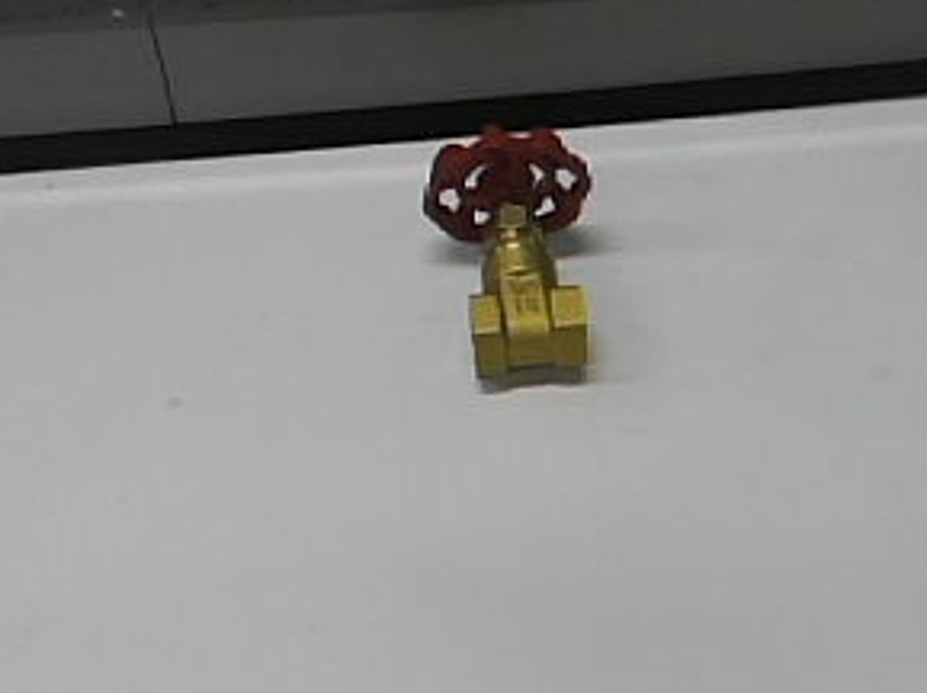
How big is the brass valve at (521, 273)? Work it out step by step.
Real size ≈ 5.5 cm
Edges: (512, 203), (537, 381)
Size in pixels = √((537 - 512)² + (381 - 203)²) = 180 px
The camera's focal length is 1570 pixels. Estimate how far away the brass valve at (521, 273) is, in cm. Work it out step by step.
Distance from the camera = focal length × real size / size in pixels = 1570 × 5.5 / 180 = 48.0 cm
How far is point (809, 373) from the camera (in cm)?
47.3
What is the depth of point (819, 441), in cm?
45.6
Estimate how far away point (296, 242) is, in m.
0.512
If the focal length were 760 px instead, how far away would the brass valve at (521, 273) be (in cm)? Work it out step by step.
Distance from the camera = focal length × real size / size in pixels = 760 × 5.5 / 180 = 23.2 cm
